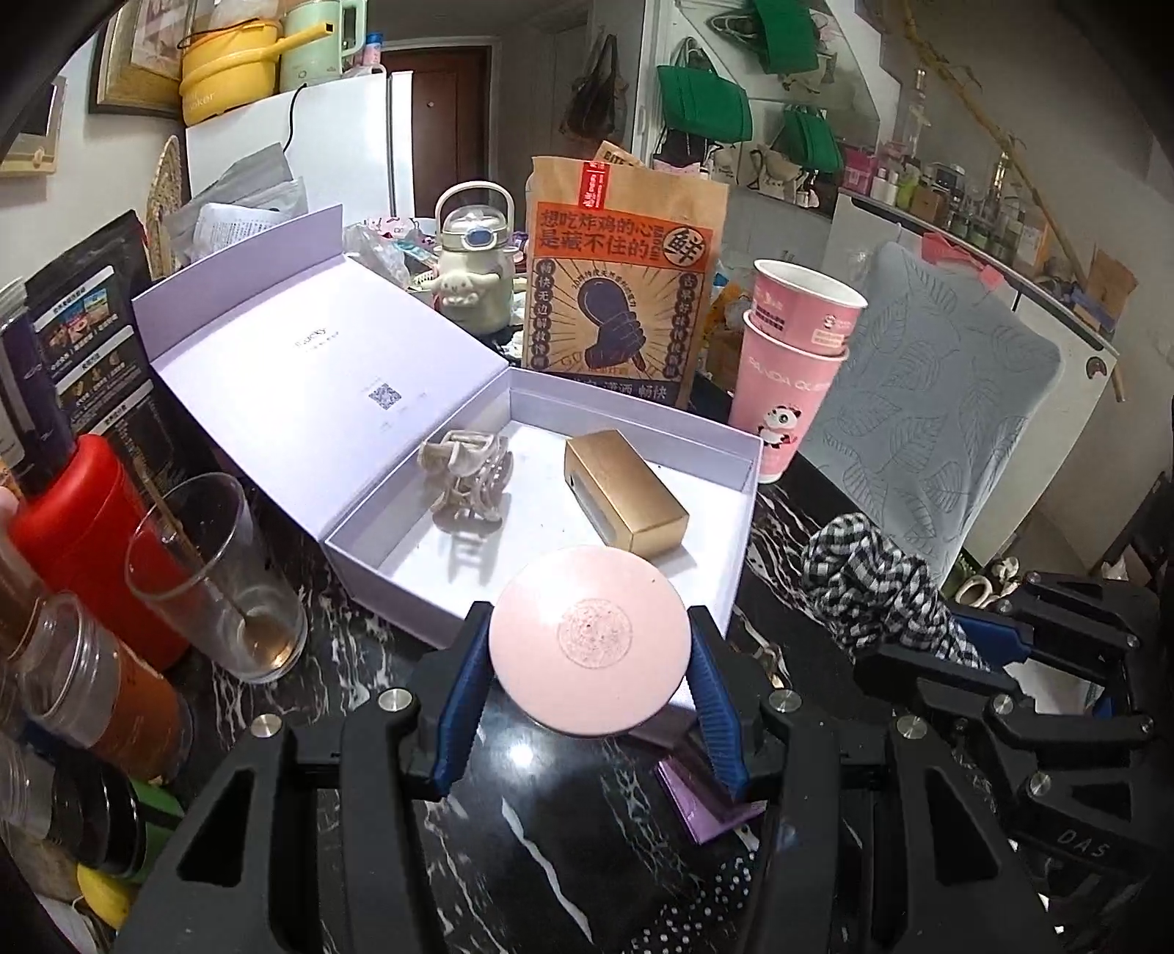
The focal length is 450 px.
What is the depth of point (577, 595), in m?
0.109
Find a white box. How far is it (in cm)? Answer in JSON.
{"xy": [275, 339], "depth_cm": 27.2}
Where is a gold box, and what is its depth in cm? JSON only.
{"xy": [625, 501], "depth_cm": 28.9}
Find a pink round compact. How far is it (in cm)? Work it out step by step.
Pixel: (588, 630)
Opposite edges: (489, 641), (690, 641)
Size in the image = 690 - 489 = 201 px
Physical size ≈ 4.9 cm
Distance = focal length * physical size / size in the image = 450 * 4.9 / 201 = 11.0 cm
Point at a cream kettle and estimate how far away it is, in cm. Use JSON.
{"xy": [475, 269], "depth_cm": 45.9}
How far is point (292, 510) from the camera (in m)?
0.225
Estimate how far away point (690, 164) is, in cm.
150.1
